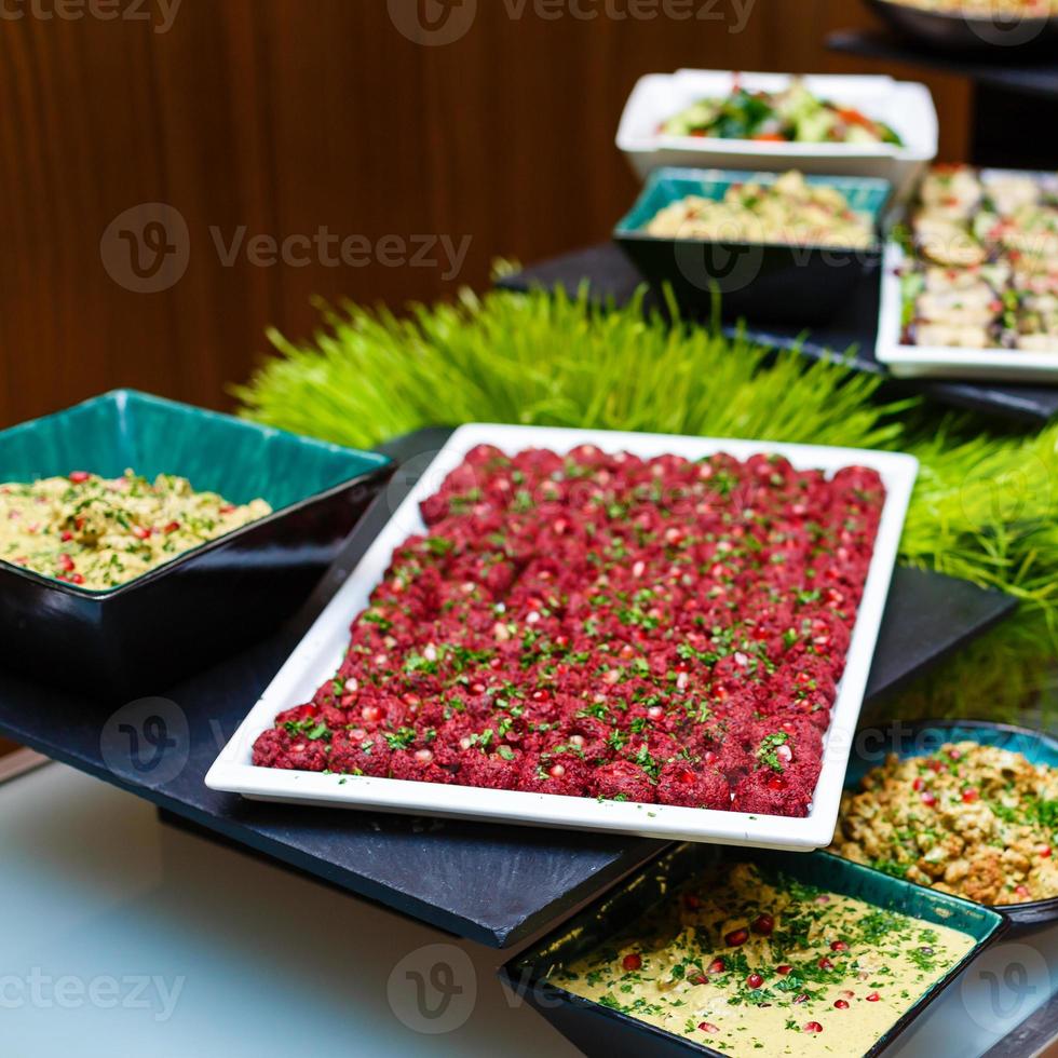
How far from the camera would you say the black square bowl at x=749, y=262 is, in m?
1.891
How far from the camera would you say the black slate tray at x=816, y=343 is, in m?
1.917
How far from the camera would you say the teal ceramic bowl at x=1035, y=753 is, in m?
1.647
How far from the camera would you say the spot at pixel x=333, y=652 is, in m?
1.558
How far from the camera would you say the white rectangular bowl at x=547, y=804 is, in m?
1.420
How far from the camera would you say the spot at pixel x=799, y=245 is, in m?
1.873
